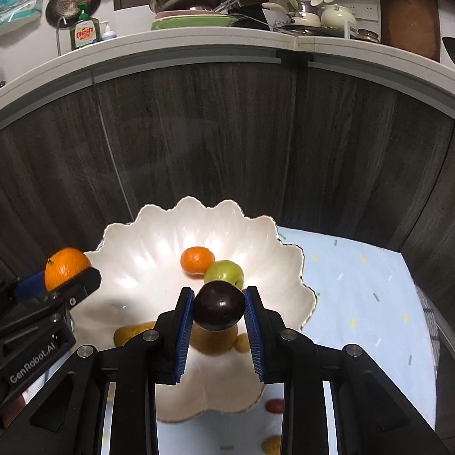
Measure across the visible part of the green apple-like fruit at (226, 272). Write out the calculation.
True size ~ 4.4 cm
Edges: (207, 269), (243, 276)
Apparent size = sqrt((243 - 207)**2 + (276 - 269)**2) = 37 px
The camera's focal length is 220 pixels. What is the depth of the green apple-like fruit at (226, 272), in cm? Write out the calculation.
Depth = focal length * true size / apparent size = 220 * 4.4 / 37 = 26.2 cm
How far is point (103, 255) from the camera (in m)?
0.275
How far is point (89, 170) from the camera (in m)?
0.374
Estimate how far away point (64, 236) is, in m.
0.430
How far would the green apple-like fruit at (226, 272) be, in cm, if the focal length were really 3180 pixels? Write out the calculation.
Depth = focal length * true size / apparent size = 3180 * 4.4 / 37 = 378.2 cm
